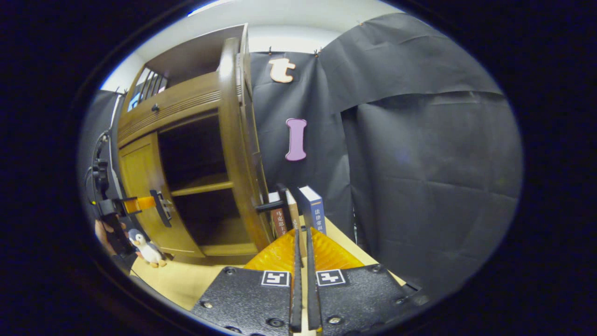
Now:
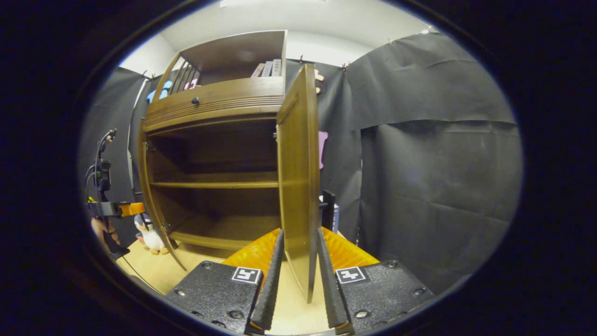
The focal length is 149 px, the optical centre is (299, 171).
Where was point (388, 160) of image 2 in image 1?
[372, 140]
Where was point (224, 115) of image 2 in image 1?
[183, 116]
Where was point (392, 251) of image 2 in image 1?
[392, 237]
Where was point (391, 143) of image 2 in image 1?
[373, 122]
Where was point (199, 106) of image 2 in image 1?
[159, 112]
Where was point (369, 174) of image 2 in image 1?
[355, 157]
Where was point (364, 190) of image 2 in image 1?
[354, 175]
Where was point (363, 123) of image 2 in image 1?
[342, 105]
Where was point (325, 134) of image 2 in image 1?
[303, 122]
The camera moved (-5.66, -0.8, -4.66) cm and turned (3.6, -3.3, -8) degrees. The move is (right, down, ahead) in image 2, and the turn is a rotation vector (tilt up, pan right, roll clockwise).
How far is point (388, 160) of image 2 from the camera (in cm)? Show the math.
Same point in image 1: (372, 140)
Lens distortion: too large to triangulate
Estimated depth: about 71.6 cm
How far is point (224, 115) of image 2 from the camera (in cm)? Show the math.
Same point in image 1: (183, 116)
Lens distortion: too large to triangulate
Estimated depth: about 36.0 cm
